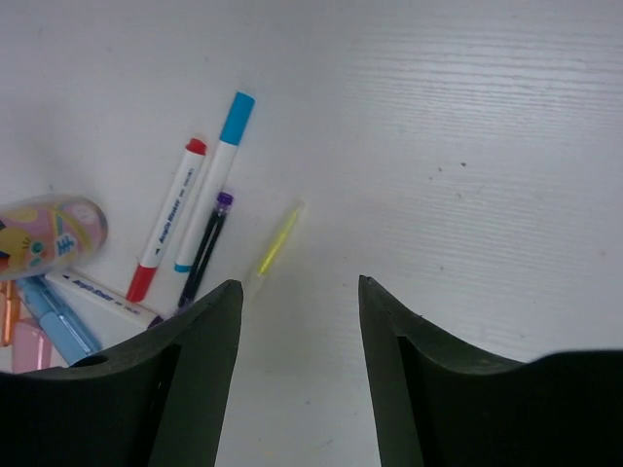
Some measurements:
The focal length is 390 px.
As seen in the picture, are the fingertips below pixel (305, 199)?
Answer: Yes.
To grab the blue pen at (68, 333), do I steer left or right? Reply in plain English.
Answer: Relative to the gripper, the blue pen at (68, 333) is on the left.
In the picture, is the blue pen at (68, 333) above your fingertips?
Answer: No.
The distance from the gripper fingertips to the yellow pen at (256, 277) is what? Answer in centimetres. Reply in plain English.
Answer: The straight-line distance between the gripper tips and the yellow pen at (256, 277) is 10.9 centimetres.
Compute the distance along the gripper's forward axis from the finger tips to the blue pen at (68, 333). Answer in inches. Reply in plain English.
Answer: The axial distance from the jaws to the blue pen at (68, 333) is 1.7 inches.
